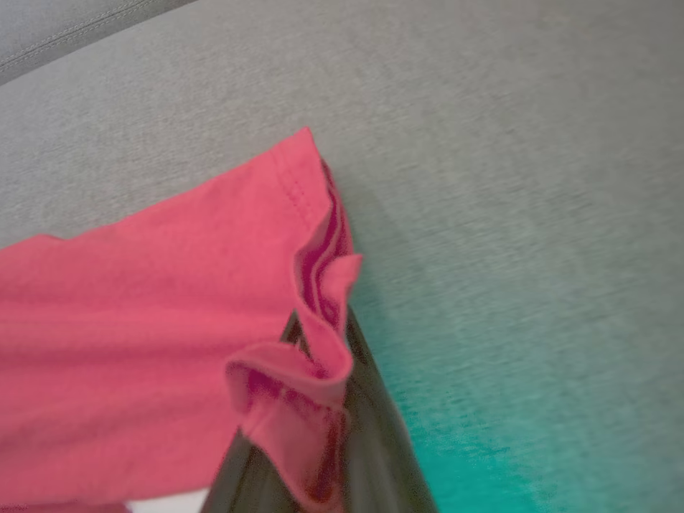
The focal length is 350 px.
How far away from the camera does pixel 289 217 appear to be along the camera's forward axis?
127 mm

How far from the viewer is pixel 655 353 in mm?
101

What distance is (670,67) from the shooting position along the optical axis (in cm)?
15.6

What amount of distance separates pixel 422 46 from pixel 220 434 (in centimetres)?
18.7

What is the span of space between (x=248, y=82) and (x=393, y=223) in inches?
4.41

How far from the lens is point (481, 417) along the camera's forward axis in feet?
0.32

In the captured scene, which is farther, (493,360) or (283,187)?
(283,187)

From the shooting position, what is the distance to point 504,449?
93 mm

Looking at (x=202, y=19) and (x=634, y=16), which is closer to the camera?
(x=634, y=16)

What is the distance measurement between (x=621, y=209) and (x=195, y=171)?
0.524ft

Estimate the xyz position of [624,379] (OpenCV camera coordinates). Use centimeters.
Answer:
(7.8, 3.4, 9.8)

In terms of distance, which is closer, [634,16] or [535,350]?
[535,350]

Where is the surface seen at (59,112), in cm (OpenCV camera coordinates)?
(-16.2, -8.4, 19.6)

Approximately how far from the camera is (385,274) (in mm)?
119

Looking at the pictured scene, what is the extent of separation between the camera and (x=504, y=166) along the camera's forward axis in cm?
13.6

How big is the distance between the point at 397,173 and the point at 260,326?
77 mm

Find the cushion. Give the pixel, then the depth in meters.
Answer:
(488, 442), 0.094 meters

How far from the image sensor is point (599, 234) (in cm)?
11.9
